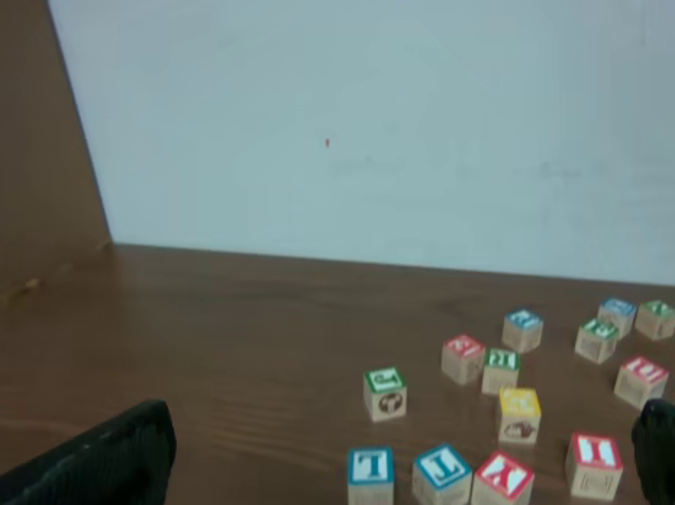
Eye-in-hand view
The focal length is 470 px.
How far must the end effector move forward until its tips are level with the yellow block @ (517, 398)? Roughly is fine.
~9 inches
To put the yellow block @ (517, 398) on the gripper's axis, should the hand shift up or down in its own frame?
down
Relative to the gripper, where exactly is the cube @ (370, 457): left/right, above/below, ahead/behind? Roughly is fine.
1 inch to the left, 8 inches down, 6 inches forward
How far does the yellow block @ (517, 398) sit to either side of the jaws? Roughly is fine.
4 inches to the right
